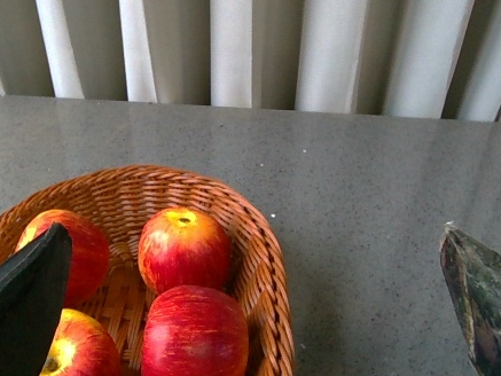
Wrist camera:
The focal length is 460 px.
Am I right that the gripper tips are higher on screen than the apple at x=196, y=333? Yes.
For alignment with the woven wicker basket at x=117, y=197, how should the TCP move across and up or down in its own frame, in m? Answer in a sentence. The in-plane displacement from the gripper axis to the woven wicker basket at x=117, y=197 amounts to 0.096 meters to the left and 0.188 meters down.
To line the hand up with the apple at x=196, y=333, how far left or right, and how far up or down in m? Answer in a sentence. For a straight-on approach to the apple at x=196, y=333, shift the end effector 0.017 meters to the left and 0.151 meters down.
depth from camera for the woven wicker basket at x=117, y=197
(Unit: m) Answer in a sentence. From the look of it, the woven wicker basket is 0.429 meters from the camera.
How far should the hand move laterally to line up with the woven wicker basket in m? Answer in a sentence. To be in line with the woven wicker basket, the fingertips should slide 0.096 meters to the left.
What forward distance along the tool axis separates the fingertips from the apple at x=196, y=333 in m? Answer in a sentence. For the fingertips to be even with the apple at x=196, y=333, the arm must advance 0.092 meters.
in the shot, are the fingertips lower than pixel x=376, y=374 No.
